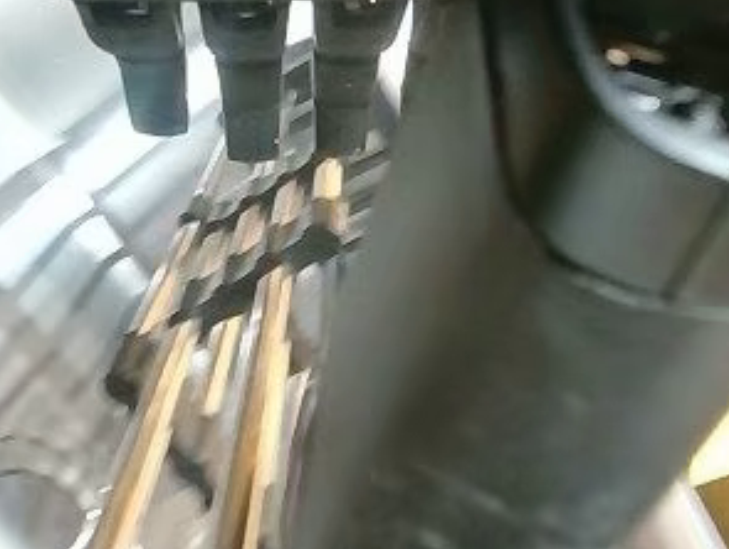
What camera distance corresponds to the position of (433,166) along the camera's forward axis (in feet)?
0.22

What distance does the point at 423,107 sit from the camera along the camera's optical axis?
70mm

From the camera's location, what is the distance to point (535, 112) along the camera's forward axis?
0.185ft

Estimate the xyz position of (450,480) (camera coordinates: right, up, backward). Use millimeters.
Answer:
(8, -20, -76)

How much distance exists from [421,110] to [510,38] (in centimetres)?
1.4

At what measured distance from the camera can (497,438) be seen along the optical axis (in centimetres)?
7.1

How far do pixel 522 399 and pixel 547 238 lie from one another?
0.056ft

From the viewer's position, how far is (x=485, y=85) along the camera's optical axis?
6.0 cm

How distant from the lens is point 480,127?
0.06m

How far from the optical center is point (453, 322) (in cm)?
6.6

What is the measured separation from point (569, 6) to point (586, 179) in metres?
0.01

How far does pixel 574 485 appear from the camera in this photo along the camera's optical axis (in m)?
0.07

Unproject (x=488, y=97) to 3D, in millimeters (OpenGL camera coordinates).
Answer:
(10, 14, -59)

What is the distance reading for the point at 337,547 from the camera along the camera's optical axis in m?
0.09

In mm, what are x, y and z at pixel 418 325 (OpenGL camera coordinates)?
(5, -5, -70)
